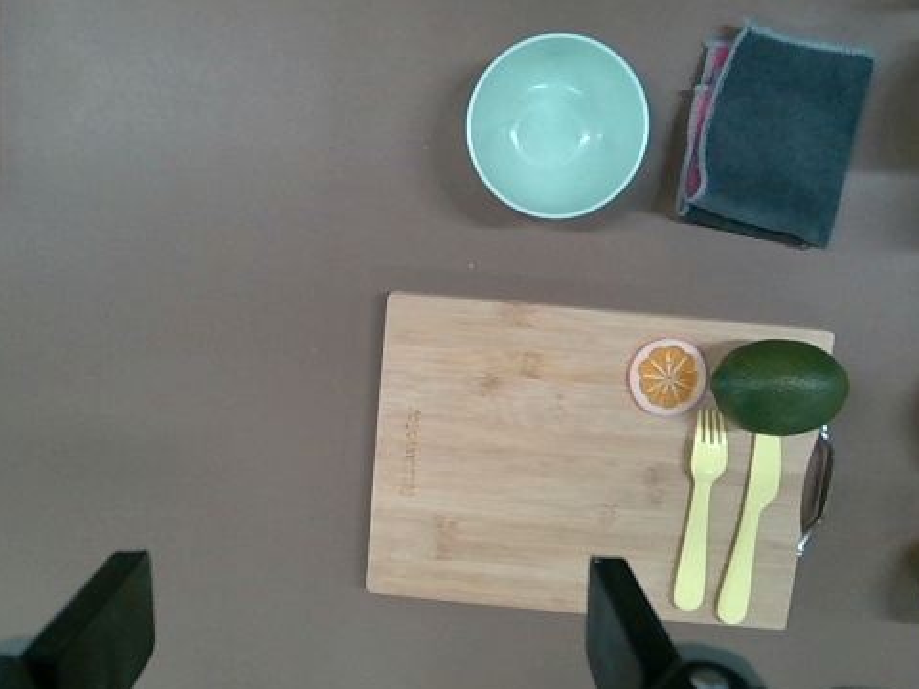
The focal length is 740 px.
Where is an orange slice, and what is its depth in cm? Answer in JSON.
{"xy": [665, 379], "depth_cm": 54.7}
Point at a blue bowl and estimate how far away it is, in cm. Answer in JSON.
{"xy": [560, 121], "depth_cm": 52.7}
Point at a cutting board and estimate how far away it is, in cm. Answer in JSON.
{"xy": [521, 464], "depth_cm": 56.4}
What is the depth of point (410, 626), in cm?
59.8
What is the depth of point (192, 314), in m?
0.57
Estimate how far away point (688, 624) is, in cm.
58.3
